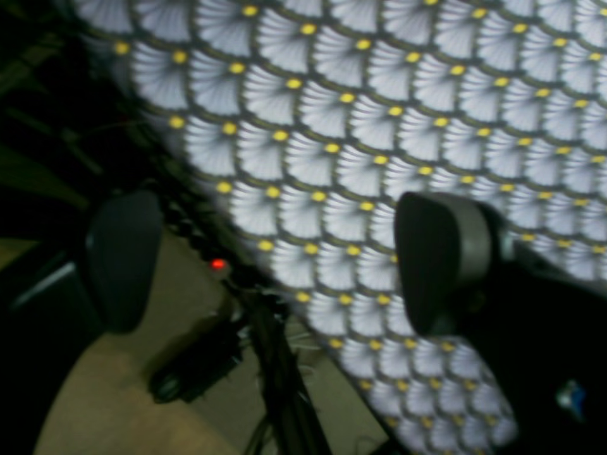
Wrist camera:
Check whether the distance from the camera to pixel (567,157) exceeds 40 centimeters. no
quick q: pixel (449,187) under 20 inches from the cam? yes
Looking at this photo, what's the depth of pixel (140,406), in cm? 95.3 centimeters or so.
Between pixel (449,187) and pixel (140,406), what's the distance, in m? ~1.074 meters
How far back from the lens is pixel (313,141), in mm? Somewhere near 185 millimeters.
